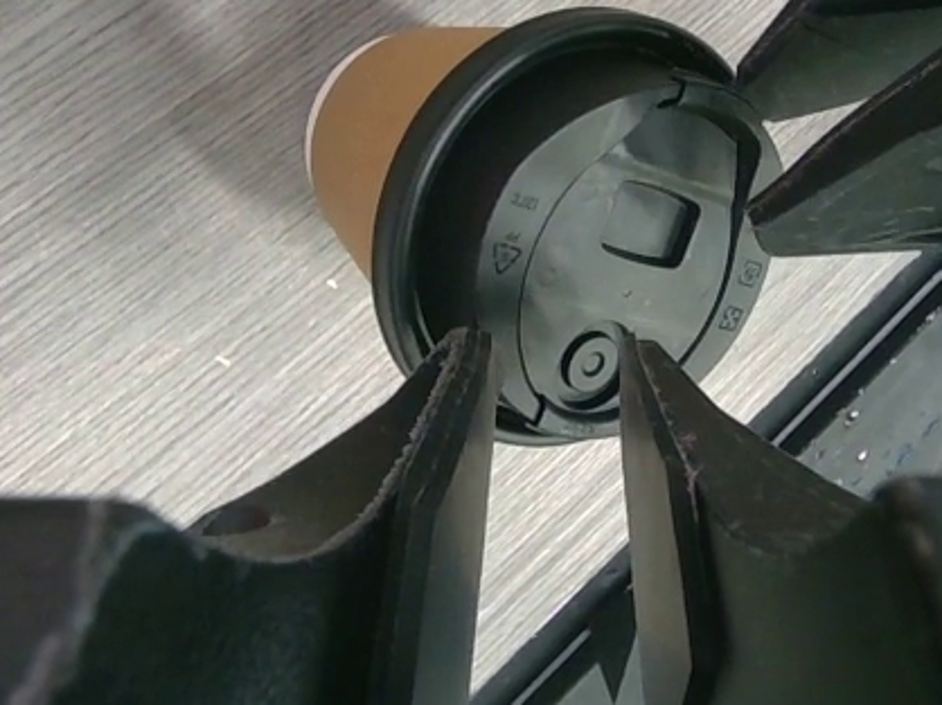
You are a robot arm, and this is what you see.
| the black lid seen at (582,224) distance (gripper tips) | 2.2 centimeters |
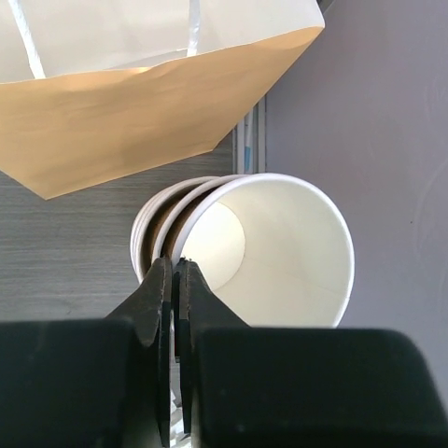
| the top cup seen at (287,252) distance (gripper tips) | 7.4 centimeters |
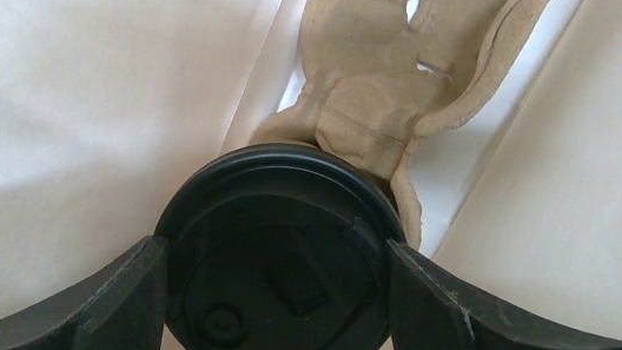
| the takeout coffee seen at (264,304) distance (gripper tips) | 1.8 centimeters |
